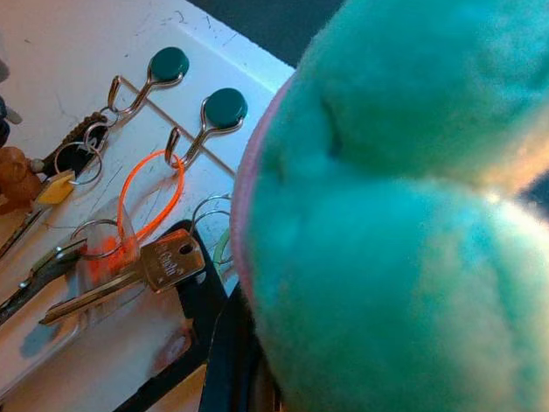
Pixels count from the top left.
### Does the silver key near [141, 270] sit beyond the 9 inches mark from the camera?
No

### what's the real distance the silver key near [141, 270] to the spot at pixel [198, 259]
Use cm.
2.2 centimeters

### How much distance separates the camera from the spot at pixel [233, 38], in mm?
182 millimeters

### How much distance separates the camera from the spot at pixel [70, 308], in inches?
5.1 inches

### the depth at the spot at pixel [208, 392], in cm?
6.6 centimeters

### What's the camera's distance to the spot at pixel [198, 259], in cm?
13.3 centimeters

